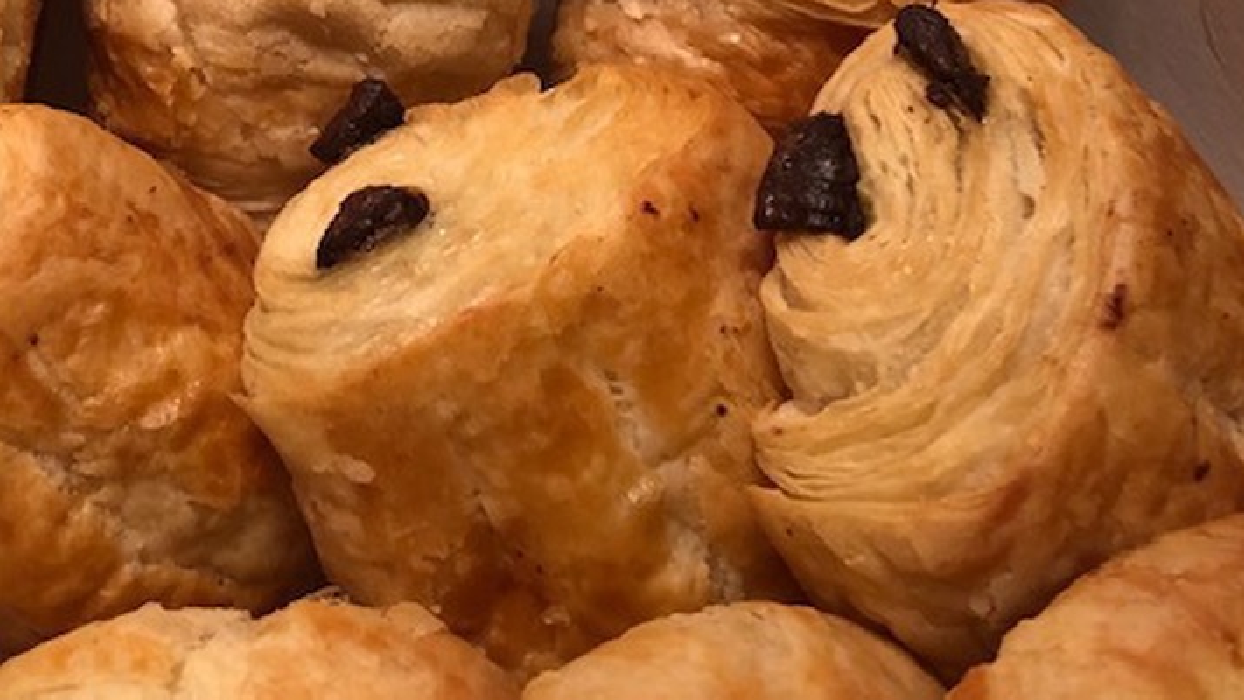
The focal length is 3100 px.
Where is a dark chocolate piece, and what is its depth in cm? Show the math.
Location: (812, 181)
Endpoints: (803, 231), (823, 114)
Size in pixels = √((823 - 803)² + (231 - 114)²) = 119 px
Actual size ≈ 1.5 cm
Distance = focal length · actual size / size in pixels = 3100 · 1.5 / 119 = 39.1 cm
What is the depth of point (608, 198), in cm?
39.6
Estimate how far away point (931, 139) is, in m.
0.39
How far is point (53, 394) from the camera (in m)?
0.40
